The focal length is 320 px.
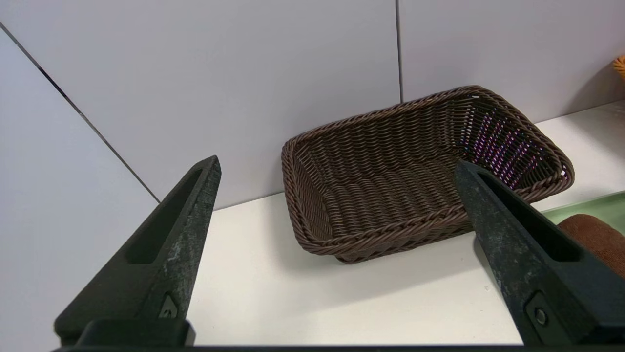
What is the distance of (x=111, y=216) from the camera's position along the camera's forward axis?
39.7 cm

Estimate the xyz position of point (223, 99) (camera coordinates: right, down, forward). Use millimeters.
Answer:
(-110, -96, 405)

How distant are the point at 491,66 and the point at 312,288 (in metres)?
0.38

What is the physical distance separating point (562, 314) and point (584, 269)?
11 mm

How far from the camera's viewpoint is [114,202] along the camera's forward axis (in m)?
0.41

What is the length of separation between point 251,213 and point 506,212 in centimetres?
45.5

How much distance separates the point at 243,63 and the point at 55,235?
27.0cm

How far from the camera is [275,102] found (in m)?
0.42

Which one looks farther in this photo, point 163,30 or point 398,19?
point 398,19

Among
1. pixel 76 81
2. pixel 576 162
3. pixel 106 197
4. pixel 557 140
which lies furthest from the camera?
pixel 557 140

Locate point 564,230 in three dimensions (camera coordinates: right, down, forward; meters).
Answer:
(0.260, 0.057, 0.317)

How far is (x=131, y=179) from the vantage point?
45.4 cm

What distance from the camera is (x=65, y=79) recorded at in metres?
0.36

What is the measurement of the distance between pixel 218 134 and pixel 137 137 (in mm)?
107

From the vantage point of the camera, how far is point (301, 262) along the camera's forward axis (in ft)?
1.40

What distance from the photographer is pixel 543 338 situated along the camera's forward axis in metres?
0.07

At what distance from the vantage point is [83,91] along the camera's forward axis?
37.2cm

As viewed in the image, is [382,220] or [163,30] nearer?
[163,30]

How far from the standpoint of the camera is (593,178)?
407mm

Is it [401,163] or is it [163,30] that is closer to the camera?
[163,30]

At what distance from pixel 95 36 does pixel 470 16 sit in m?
0.43

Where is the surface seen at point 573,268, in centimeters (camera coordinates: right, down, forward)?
(5.9, 2.1, 7.0)

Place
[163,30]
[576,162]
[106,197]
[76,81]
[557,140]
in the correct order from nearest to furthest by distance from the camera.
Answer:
[163,30]
[76,81]
[106,197]
[576,162]
[557,140]
